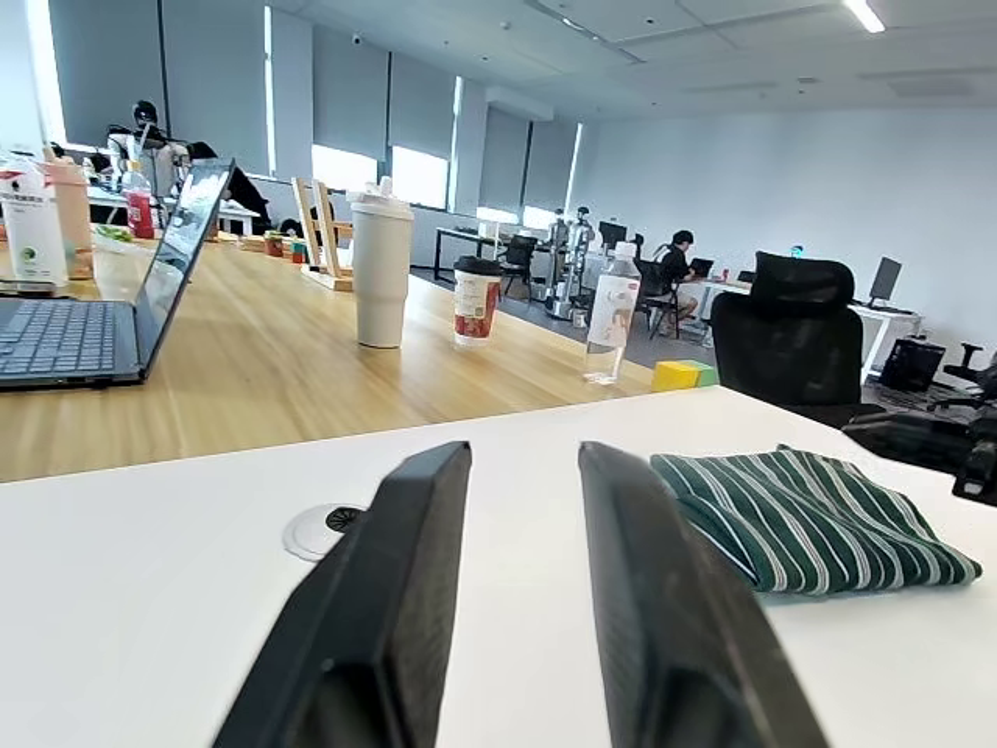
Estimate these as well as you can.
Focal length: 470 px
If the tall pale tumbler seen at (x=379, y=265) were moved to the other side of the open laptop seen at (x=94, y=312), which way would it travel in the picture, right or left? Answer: left
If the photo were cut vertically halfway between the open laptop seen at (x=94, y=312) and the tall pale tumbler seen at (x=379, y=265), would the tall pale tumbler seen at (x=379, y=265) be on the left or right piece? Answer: right
